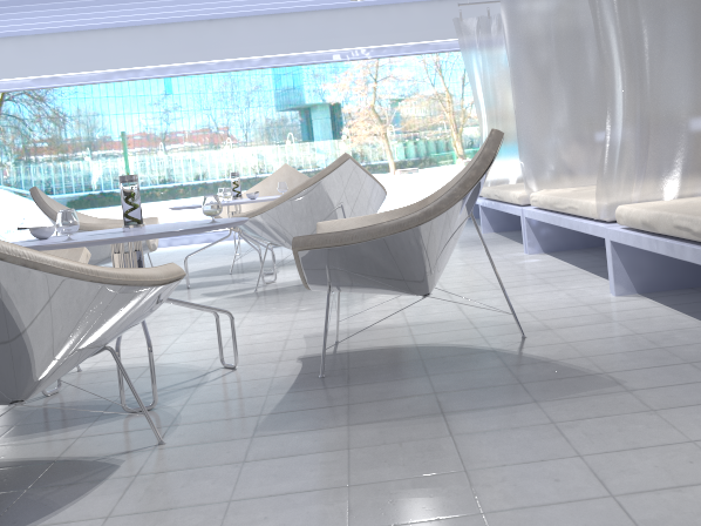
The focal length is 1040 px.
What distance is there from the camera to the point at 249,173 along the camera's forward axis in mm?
13420

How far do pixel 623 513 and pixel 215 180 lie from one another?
11.9 meters

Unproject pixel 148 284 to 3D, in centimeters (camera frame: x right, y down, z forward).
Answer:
(-48, 5, 254)

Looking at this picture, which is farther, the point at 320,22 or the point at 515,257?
the point at 320,22

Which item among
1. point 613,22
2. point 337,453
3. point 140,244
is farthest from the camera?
point 613,22

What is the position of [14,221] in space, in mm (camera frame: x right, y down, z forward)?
(-4182, -537, 13464)

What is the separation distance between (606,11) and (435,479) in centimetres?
284

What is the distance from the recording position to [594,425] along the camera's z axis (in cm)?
247

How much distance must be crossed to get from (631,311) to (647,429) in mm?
1693

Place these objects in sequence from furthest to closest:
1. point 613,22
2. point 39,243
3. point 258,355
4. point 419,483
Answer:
point 613,22 > point 258,355 > point 39,243 > point 419,483

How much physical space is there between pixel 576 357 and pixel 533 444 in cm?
95

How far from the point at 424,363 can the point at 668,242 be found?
3.16ft

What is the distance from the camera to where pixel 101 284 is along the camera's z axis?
7.87 ft

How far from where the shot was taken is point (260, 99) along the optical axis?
1334cm

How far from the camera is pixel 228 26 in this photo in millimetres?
11498

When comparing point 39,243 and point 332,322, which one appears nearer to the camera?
point 39,243

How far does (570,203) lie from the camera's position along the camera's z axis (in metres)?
5.30

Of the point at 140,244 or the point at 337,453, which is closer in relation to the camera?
the point at 337,453

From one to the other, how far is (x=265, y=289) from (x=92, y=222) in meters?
1.62

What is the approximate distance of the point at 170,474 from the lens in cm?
251

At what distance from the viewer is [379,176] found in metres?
13.4

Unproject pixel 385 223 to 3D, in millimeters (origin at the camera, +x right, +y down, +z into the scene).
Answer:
(110, -125, 3297)

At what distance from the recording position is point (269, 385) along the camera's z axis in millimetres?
3415
